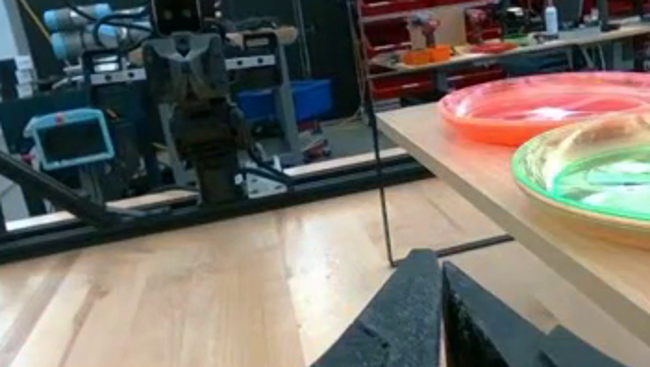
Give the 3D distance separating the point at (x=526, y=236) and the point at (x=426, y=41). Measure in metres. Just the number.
3.092
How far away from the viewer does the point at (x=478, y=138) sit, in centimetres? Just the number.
36.8
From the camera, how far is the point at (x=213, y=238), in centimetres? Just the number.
70.4
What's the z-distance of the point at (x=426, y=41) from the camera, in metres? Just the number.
3.192
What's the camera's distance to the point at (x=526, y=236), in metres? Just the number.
0.240
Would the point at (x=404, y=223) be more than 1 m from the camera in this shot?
No
